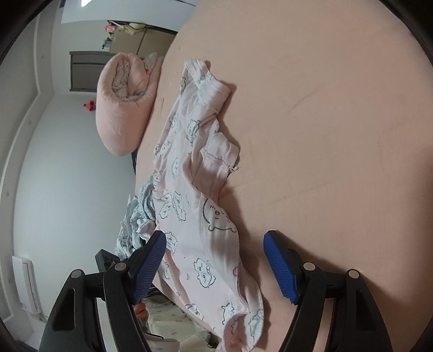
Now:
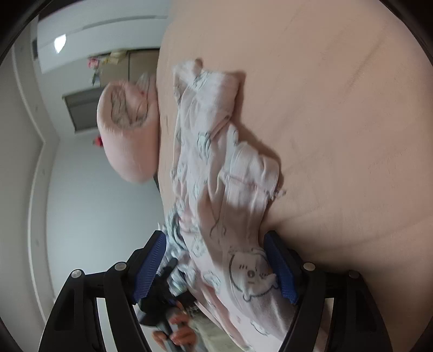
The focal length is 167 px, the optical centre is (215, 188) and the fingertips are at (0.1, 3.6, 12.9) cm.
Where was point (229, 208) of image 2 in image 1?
[202, 175]
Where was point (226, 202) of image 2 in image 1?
[201, 170]
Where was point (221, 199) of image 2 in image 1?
[198, 167]
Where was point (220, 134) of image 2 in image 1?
[207, 124]
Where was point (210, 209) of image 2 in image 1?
[190, 172]
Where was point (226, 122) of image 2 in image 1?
[213, 117]
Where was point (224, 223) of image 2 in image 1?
[196, 185]
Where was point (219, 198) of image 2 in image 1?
[197, 166]
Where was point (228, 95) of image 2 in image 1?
[220, 99]
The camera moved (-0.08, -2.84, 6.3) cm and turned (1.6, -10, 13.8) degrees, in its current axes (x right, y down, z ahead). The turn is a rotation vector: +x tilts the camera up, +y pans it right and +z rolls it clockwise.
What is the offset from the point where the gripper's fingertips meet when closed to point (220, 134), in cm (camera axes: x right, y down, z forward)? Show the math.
Same point in image 1: (207, 124)
Lens distortion: small
Without the rotation = (207, 124) rotated by (-1.6, 10, -13.8) degrees = (222, 130)
Shift in y = 130 - 134 = -4 px, too small to triangulate
Depth by eye ≈ 12.5 cm
Right of the camera ≈ 0.4 cm
Down from the camera ≈ -4.2 cm
Offset = (right, down, depth) - fingertips = (0.4, -4.2, 12.5) - (0.1, 3.6, 12.9) = (0.3, -7.8, -0.4) cm
Between the fingers? no
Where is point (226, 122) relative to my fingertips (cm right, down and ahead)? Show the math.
Same point in image 1: (213, 117)
Lens distortion: small
Without the rotation = (213, 117) rotated by (-1.6, 10, -13.8) degrees = (226, 121)
Shift in y = 121 - 122 = -1 px, too small to triangulate
Depth by eye ≈ 12.3 cm
Right of the camera ≈ 0.9 cm
Down from the camera ≈ -5.1 cm
Offset = (right, down, depth) - fingertips = (0.9, -5.1, 12.3) - (0.1, 3.6, 12.9) = (0.8, -8.7, -0.6) cm
Between the fingers? no
